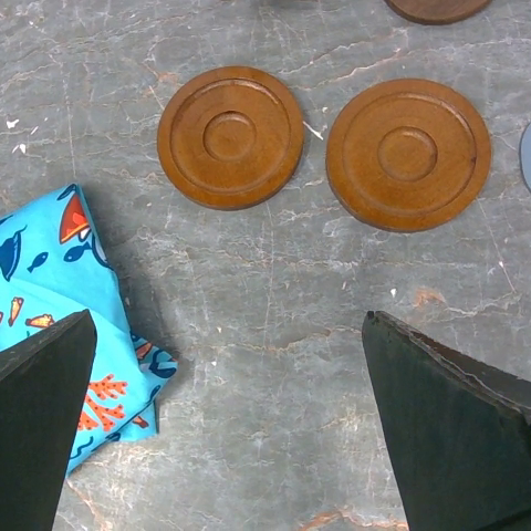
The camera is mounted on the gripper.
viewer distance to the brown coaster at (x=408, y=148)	33.2 cm
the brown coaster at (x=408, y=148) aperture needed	10.8 cm
